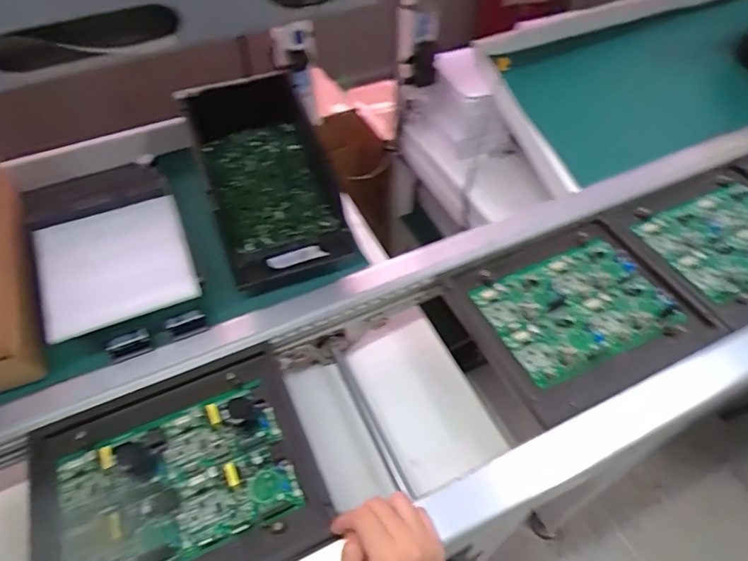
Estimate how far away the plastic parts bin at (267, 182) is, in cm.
63.7
